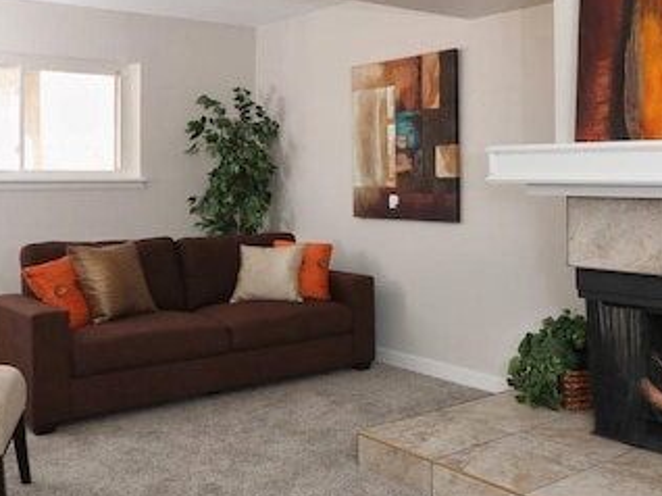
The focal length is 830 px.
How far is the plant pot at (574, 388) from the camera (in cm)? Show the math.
Opposite edges: (576, 370), (576, 411)
Real size ~ 18.2 cm
Size in the image = 411 - 370 = 41 px
Depth = focal length * real size / size in the image = 830 * 18.2 / 41 = 368.4 cm
